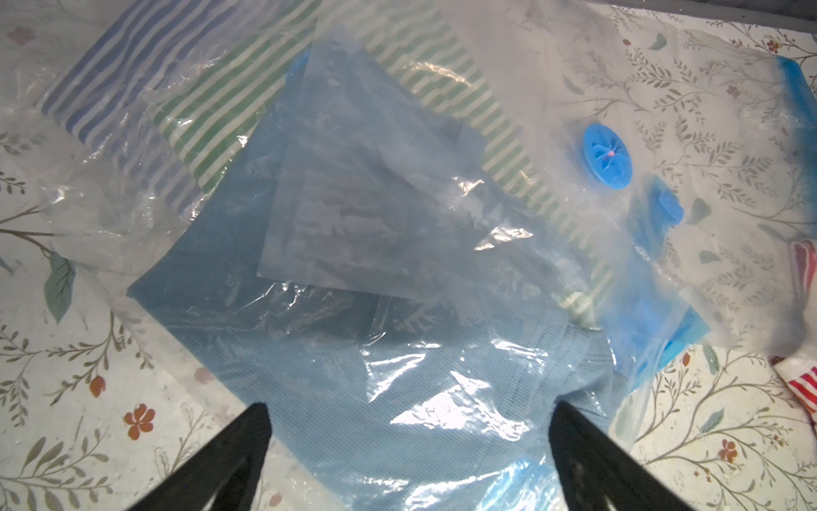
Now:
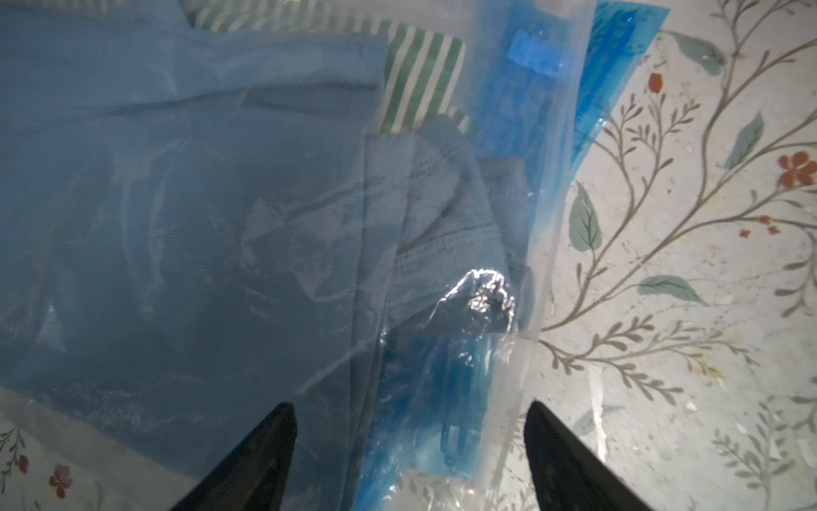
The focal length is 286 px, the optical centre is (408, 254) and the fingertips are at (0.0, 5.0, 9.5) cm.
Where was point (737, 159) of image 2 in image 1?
[706, 429]
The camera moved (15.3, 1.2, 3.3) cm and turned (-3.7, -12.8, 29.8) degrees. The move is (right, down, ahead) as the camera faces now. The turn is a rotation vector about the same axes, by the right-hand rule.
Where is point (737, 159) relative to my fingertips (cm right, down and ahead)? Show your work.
Same point in image 1: (706, 429)
Lens distortion: small
With the camera's turn undone = (706, 429) rotated by (3.7, 12.8, -29.8) degrees = (942, 218)
Parallax in x = 942 - 737 = 205 px
Pixels from centre = 942 - 408 = 534 px
Depth = (focal length × move right - pixels from centre × move ahead) / parallax = (286 × 15.3 - 534 × 3.3) / 205 = (4375.8 - 1762.2) / 205 = 2613.6 / 205 = 12.7 cm
Right of the camera ≈ 14.7 cm
Down from the camera ≈ -4.0 cm
From the fingertips = (right, down, depth) - fingertips = (14.7, -4.0, 12.7) - (0.0, 5.0, 9.5) = (14.7, -9.0, 3.2) cm
If I closed now, would that point be between the fingertips? no
